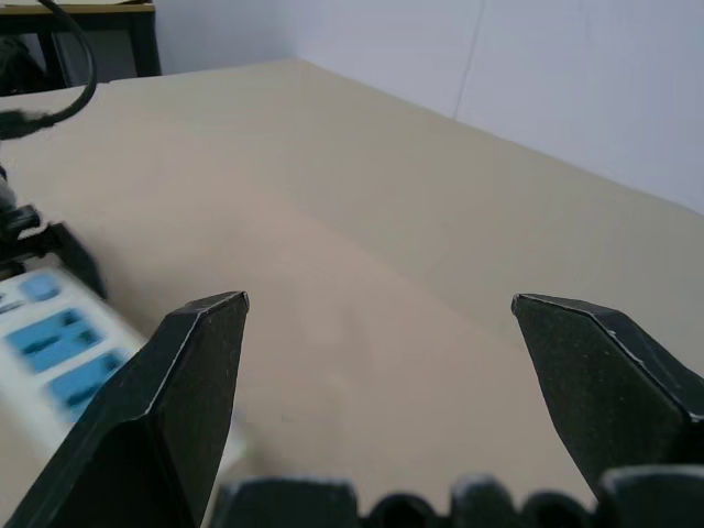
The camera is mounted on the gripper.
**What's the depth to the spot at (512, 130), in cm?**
63.4 cm

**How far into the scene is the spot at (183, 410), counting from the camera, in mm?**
65 mm

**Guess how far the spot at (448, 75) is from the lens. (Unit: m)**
0.675 m

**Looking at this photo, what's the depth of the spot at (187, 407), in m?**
0.066 m

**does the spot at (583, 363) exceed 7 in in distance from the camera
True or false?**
False

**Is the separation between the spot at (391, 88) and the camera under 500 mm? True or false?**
False

